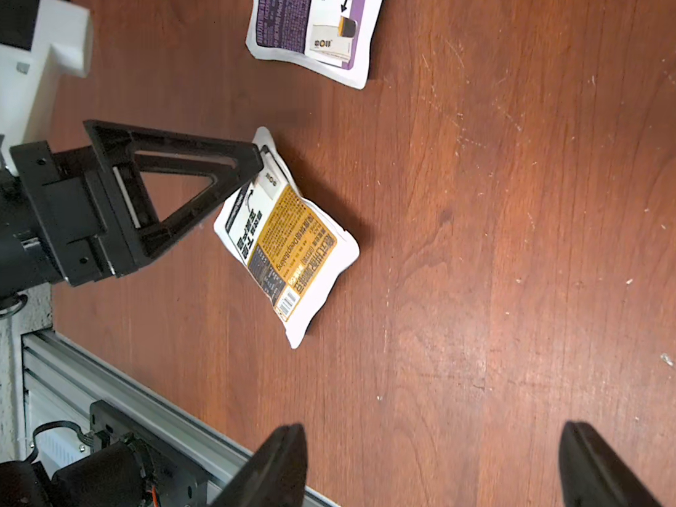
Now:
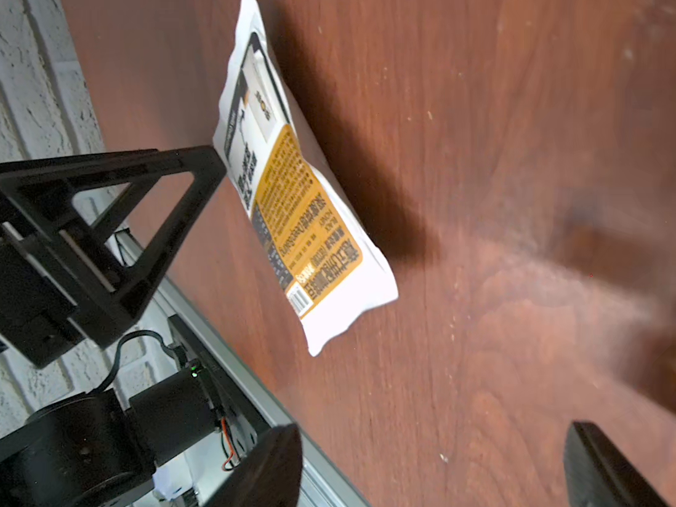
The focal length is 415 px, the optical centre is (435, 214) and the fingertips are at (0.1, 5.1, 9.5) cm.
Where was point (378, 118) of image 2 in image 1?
[350, 187]
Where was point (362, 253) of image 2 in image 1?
[337, 239]
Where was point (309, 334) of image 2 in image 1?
[289, 333]
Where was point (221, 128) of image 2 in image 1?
[229, 206]
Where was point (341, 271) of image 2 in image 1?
[322, 258]
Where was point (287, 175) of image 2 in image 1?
[288, 211]
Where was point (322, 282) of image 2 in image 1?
[308, 274]
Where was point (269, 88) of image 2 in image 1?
[276, 169]
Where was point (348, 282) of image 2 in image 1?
[326, 264]
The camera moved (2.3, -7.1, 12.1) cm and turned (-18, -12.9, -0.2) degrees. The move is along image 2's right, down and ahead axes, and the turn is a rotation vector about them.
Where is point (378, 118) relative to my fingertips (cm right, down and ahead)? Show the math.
Same point in image 1: (350, 187)
Lens distortion: small
With the camera's turn undone = (350, 187) rotated by (18, 12.9, 0.2) degrees = (443, 50)
Disparity in y = 50 - 118 = -68 px
Pixels from centre = 50 - 214 = -164 px
Depth = (focal length * move down - pixels from centre * move ahead) / disparity = (415 * (-7.1) - (-164) * 12.1) / (-68) = (-2946.5 - (-1984.4)) / (-68) = -962.1 / (-68) = 14.1 cm
Right of the camera: about -2.0 cm
Down from the camera: about -3.1 cm
Offset = (right, down, depth) - fingertips = (-2.0, -3.1, 14.1) - (0.1, 5.1, 9.5) = (-2.1, -8.2, 4.6) cm
Between the fingers? no
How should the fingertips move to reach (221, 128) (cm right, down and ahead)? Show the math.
Same point in image 1: (229, 206)
Lens distortion: small
With the camera's turn undone = (229, 206) rotated by (18, 12.9, 0.2) degrees = (328, 76)
Disparity in x = 328 - 221 = 107 px
Pixels from centre = 328 - 435 = -107 px
Depth = (focal length * move right - pixels from centre * move ahead) / disparity = (415 * 2.3 - (-107) * 12.1) / 107 = (954.5 - (-1294.7)) / 107 = 2249.2 / 107 = 21.0 cm
Right of the camera: about -10.9 cm
Down from the camera: about -4.0 cm
Offset = (right, down, depth) - fingertips = (-10.9, -4.0, 21.0) - (0.1, 5.1, 9.5) = (-11.0, -9.1, 11.5) cm
Between the fingers? no
